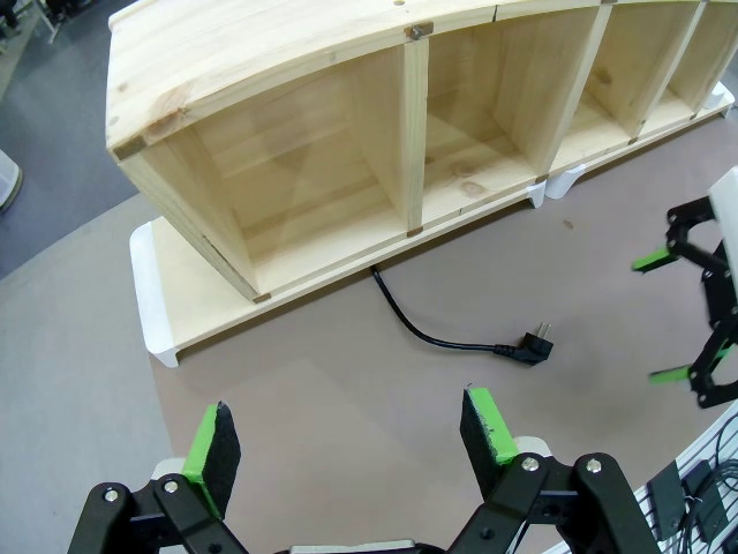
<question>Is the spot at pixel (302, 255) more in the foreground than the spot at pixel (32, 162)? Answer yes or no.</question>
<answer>Yes</answer>
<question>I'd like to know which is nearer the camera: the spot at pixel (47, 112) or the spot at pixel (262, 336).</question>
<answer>The spot at pixel (262, 336)</answer>
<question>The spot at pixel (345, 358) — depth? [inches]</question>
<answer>19.4 in</answer>
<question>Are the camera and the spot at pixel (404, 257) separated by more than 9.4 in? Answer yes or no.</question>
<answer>Yes</answer>
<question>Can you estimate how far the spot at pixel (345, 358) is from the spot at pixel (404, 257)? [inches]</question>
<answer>5.8 in</answer>
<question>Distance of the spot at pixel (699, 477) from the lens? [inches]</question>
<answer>19.3 in</answer>
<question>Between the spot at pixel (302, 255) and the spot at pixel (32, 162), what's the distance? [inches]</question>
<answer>84.3 in</answer>
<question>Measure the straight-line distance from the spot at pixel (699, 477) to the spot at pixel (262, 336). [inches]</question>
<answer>29.3 in</answer>
